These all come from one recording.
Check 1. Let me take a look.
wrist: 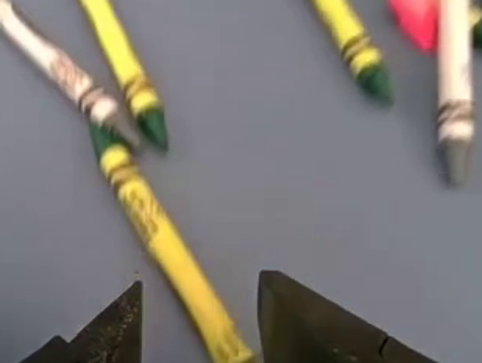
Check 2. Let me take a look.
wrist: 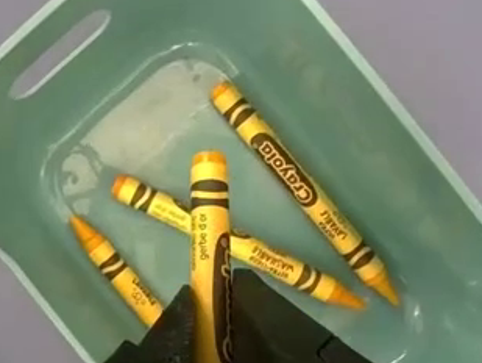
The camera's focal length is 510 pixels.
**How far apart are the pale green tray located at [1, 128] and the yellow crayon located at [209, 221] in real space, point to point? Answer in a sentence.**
Measured in 3D, the distance from the pale green tray located at [1, 128] to the yellow crayon located at [209, 221] is 0.078 meters.

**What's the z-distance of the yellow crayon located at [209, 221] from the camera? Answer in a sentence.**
In camera coordinates, the yellow crayon located at [209, 221] has a depth of 0.102 meters.

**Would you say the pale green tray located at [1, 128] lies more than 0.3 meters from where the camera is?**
No.

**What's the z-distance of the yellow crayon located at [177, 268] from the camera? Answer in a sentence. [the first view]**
The camera depth at the yellow crayon located at [177, 268] is 0.125 meters.

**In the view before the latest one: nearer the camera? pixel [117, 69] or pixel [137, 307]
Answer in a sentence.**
In the depth comparison of pixel [117, 69] and pixel [137, 307], the closer one is pixel [137, 307].

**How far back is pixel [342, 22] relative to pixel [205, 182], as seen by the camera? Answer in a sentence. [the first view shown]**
The offset in depth of pixel [342, 22] relative to pixel [205, 182] is 0.034 meters.

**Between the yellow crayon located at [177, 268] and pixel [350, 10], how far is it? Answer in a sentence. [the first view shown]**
Measured in 3D, the distance from pixel [350, 10] to the yellow crayon located at [177, 268] is 0.111 meters.

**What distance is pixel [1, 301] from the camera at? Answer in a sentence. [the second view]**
By my estimate, pixel [1, 301] is 0.178 meters from the camera.

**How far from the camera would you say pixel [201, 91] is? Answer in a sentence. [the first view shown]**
The estimated depth of pixel [201, 91] from the camera is 0.162 meters.

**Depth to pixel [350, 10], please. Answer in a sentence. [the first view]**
The range from the camera to pixel [350, 10] is 0.183 meters.

